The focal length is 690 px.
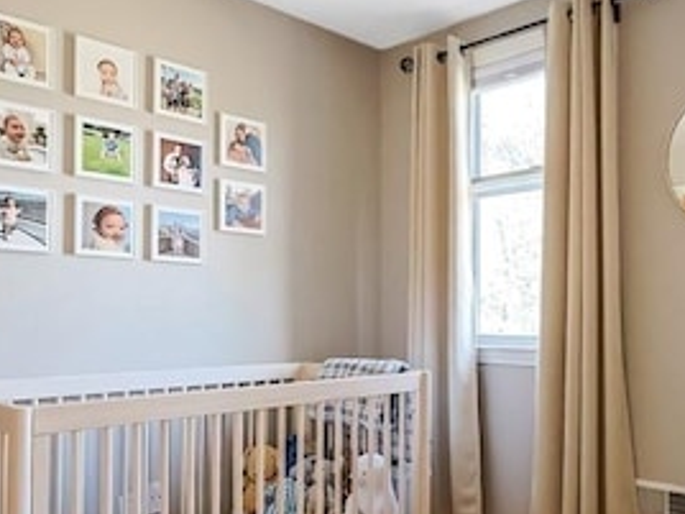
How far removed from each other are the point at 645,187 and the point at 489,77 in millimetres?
935

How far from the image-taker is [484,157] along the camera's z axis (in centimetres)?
303

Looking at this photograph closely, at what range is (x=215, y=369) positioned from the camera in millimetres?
2780

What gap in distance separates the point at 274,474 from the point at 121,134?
135 cm

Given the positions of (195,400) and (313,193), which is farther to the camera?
(313,193)

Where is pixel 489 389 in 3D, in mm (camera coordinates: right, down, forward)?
(647, 577, 2873)

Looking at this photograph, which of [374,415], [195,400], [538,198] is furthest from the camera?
[538,198]

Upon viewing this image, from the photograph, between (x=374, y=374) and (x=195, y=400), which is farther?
(x=374, y=374)

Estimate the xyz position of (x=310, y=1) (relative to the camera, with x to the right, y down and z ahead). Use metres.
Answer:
(-0.10, -1.08, 3.03)

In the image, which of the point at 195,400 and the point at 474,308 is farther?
the point at 474,308

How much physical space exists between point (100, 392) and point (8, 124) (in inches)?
36.0

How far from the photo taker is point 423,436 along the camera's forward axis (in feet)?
8.16

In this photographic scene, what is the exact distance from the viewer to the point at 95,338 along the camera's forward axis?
2.58 meters

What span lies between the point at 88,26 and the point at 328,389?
152 cm

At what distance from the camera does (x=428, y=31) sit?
10.7ft

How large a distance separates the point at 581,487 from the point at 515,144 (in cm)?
145

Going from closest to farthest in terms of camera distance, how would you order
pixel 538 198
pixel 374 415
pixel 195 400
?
pixel 195 400, pixel 374 415, pixel 538 198

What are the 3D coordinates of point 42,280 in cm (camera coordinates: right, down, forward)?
(-95, 8, 248)

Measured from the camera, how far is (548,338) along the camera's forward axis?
2.49 meters

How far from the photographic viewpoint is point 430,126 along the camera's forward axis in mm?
3091

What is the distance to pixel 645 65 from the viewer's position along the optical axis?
240cm

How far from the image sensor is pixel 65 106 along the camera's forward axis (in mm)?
2556

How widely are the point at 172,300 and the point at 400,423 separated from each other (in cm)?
99
